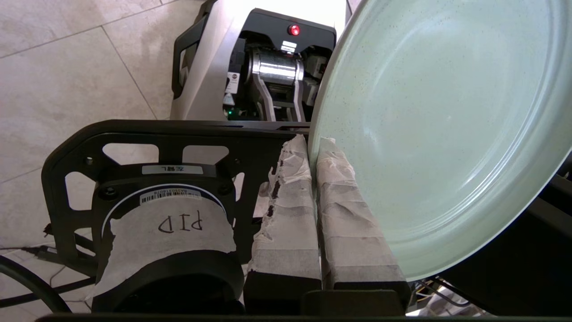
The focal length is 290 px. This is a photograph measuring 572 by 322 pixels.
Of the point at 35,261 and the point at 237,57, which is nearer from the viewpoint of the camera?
the point at 237,57

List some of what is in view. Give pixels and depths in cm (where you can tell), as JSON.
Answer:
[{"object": "tiled floor", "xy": [67, 67], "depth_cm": 85.1}, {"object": "plate", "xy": [447, 125]}]

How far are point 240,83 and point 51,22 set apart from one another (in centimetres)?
53.0

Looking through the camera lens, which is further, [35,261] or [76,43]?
[35,261]

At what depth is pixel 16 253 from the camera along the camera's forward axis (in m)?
1.090

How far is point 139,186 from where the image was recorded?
19.2cm

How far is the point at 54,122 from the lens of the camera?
0.916m

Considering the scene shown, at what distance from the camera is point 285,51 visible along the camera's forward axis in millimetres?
816

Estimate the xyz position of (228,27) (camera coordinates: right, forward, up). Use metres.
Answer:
(-0.145, 0.719, 0.341)

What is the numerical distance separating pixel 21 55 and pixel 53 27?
121 millimetres

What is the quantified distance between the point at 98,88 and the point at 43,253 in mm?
730

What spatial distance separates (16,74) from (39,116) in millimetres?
130

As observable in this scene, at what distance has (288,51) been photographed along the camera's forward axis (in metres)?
0.818

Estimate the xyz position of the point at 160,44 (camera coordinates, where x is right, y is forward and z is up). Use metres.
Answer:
(-0.396, 0.905, 0.374)

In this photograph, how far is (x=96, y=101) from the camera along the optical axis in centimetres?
92.7

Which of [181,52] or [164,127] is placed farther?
[181,52]

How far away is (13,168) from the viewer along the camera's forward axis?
0.942 metres

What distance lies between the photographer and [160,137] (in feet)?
0.658
